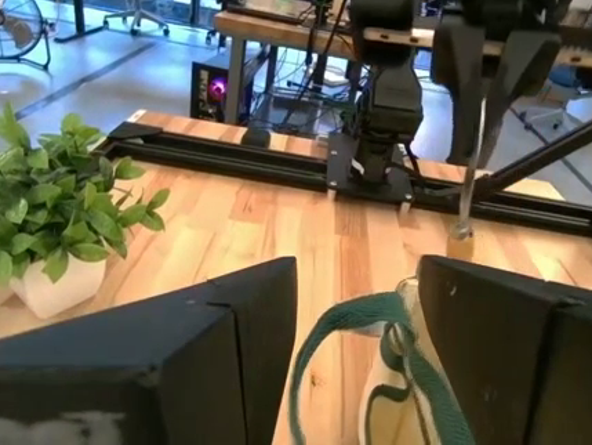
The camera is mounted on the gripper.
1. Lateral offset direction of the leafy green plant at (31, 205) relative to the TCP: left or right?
Left.
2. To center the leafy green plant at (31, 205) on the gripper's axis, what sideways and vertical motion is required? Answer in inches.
Left by 8.2 in and down by 2.0 in.
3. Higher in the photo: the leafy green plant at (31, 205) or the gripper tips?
The leafy green plant at (31, 205).
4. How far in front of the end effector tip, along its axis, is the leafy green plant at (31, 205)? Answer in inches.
7.3 in.
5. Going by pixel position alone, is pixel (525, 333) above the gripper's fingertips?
No.
